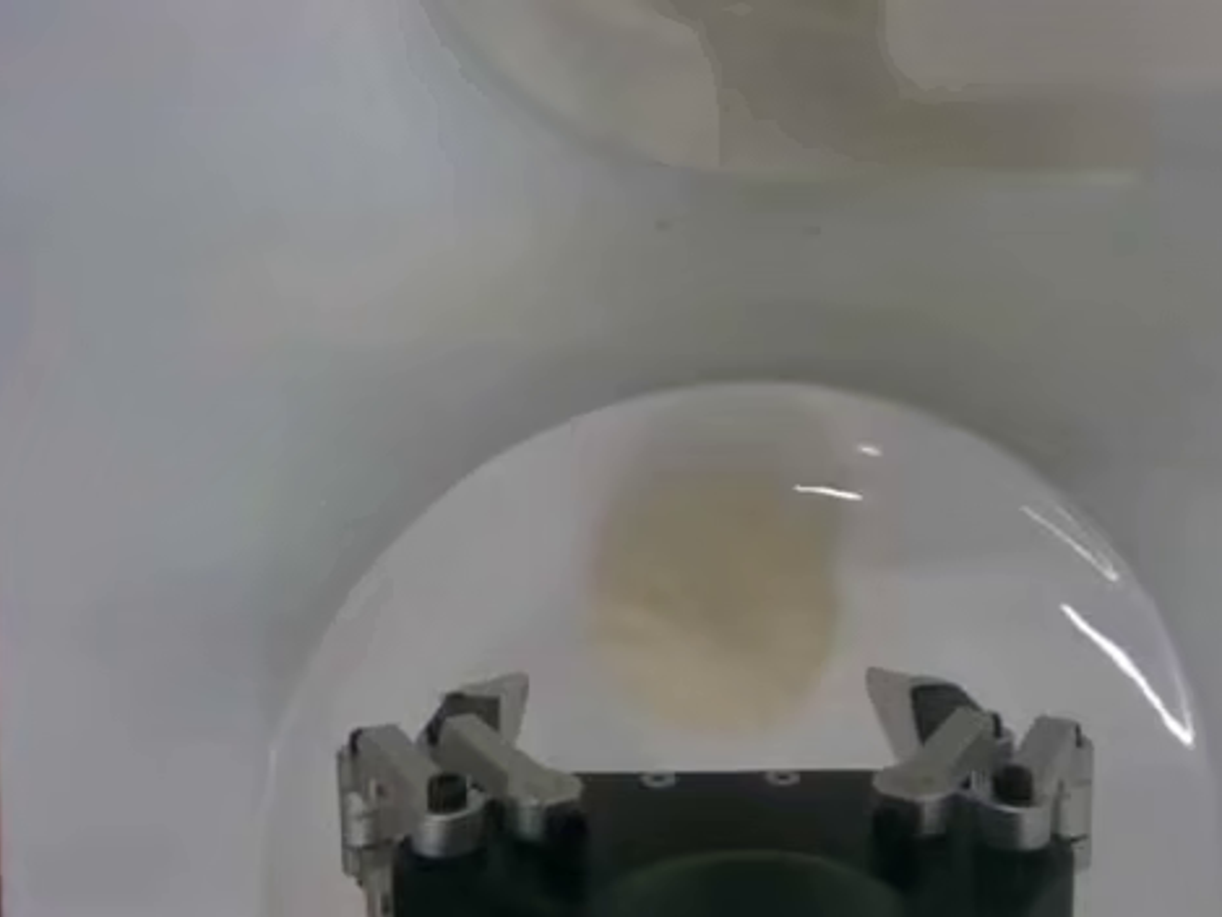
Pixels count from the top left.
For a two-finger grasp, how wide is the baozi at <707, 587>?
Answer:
8.1 centimeters
